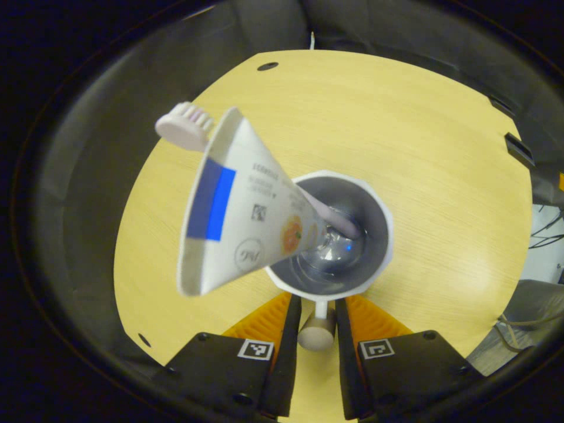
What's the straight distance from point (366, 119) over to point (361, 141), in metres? 0.071m
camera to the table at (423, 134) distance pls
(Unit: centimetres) 27.4cm
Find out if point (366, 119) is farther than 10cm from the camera yes
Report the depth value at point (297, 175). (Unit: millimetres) 335mm
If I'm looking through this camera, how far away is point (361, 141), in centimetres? 31.3cm
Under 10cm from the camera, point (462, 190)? no
